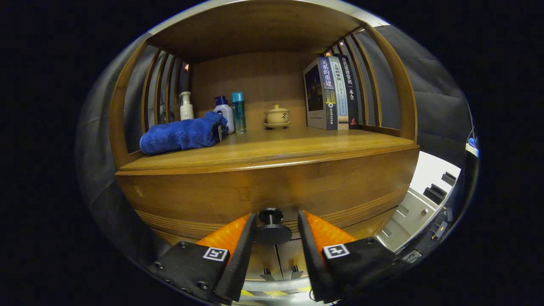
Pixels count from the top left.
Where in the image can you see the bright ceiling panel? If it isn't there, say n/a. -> n/a
